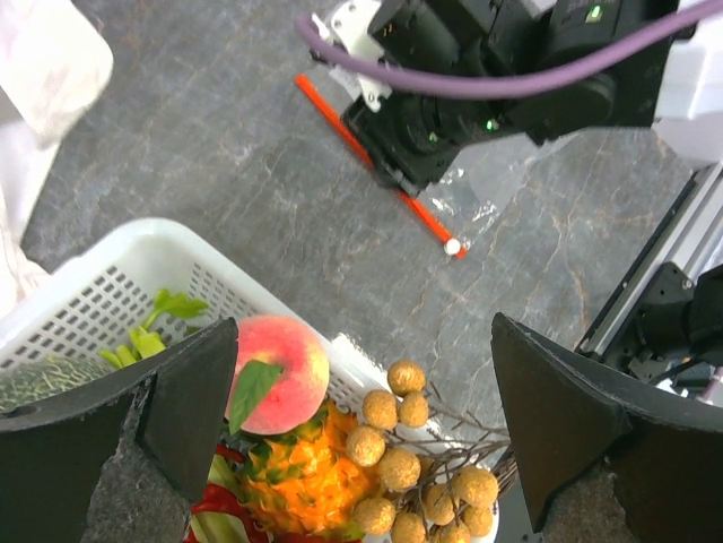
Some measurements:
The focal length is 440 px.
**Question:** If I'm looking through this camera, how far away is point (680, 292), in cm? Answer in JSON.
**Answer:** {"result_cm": 55.2}

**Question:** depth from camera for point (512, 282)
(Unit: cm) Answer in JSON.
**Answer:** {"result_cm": 49.8}

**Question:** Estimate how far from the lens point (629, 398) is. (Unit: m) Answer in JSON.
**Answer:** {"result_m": 0.081}

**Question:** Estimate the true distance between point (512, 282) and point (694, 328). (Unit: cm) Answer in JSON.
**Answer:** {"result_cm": 18.0}

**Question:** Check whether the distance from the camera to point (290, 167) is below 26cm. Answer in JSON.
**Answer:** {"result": false}

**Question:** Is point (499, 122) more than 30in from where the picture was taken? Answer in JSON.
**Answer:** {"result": false}

